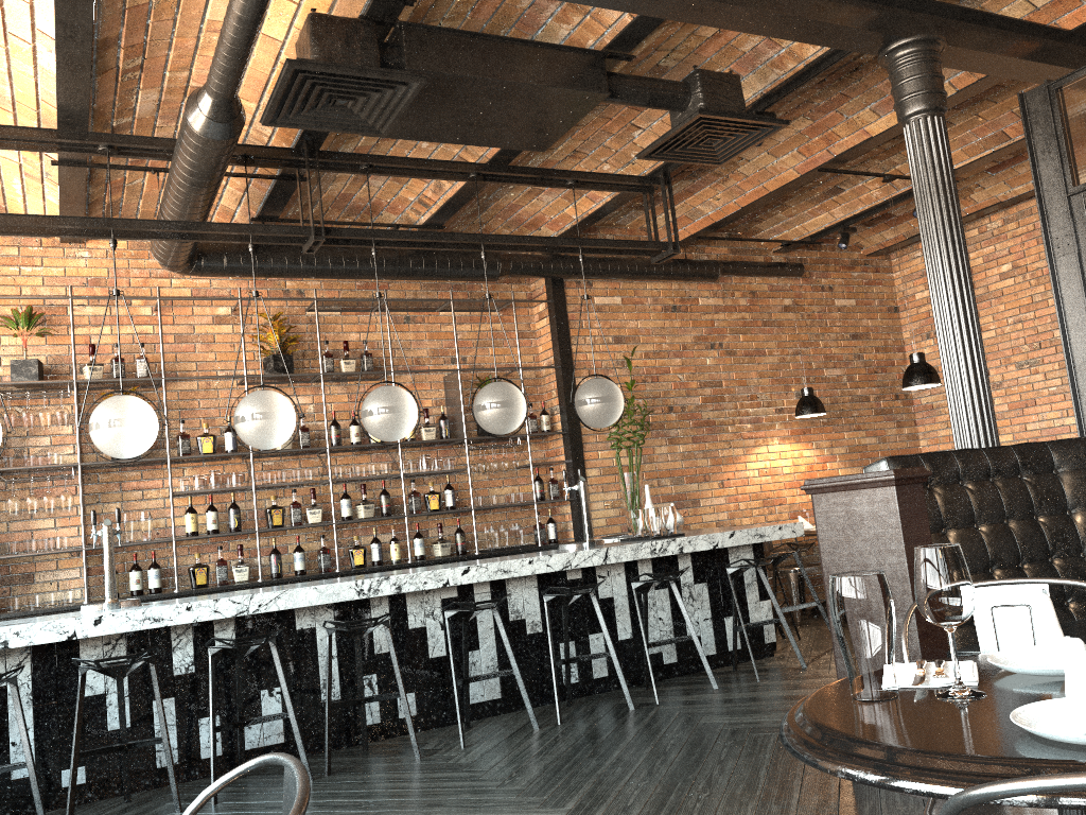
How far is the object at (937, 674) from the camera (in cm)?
169.8
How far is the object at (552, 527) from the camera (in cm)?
805.5
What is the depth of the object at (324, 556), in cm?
714.4
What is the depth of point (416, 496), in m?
7.49
